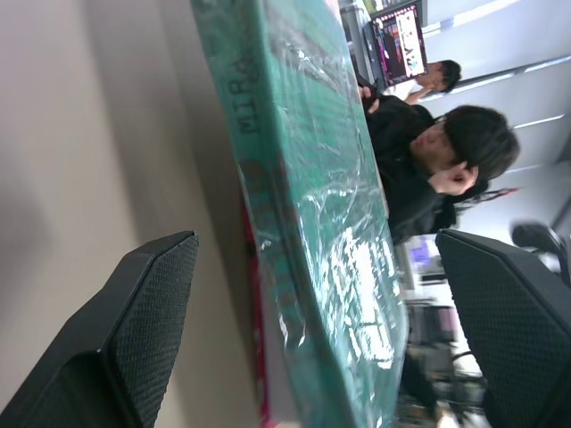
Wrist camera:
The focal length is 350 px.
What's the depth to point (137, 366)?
roughly 6 centimetres
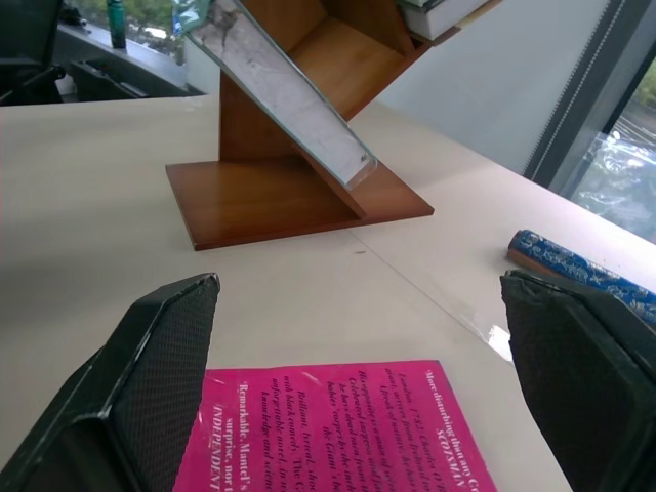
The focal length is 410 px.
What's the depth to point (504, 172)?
roughly 71 centimetres
